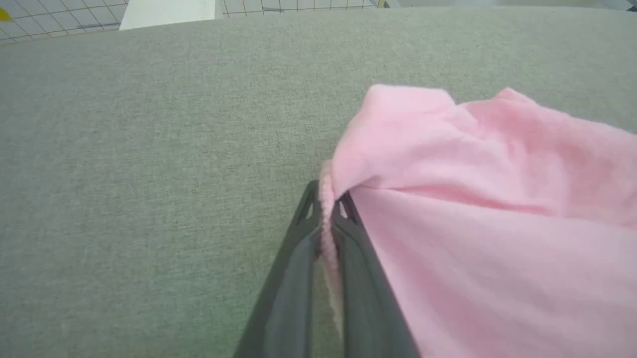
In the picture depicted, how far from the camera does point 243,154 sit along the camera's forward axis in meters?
0.15

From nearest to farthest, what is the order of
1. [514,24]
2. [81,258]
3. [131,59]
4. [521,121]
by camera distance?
[81,258] < [521,121] < [131,59] < [514,24]

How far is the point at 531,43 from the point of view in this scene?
23.0 centimetres

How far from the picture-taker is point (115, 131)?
0.16 metres

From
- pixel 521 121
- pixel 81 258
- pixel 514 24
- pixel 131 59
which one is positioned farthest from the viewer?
pixel 514 24

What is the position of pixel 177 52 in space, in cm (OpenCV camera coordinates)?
(-11.6, -9.8, 20.1)

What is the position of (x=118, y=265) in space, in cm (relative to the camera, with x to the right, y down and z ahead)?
(-10.3, 5.0, 12.2)

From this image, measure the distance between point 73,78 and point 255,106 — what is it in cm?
15.2

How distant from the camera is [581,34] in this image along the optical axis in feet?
0.82

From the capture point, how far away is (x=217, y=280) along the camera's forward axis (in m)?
0.12

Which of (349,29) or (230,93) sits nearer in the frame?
(230,93)

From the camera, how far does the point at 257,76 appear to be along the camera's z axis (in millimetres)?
188

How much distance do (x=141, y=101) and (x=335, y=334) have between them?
195 millimetres

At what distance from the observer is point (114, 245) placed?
126mm

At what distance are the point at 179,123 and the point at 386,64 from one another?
0.17 m

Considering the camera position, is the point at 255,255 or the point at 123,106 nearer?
the point at 255,255

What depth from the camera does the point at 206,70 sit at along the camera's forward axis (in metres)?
0.19

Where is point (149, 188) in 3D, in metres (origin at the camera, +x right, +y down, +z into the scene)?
(-0.099, 0.011, 0.141)

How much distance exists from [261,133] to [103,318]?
0.419 ft

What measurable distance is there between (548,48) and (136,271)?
0.38 meters

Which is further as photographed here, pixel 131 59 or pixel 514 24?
pixel 514 24

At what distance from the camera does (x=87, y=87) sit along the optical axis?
17.9 cm

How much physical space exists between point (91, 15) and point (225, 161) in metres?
0.80
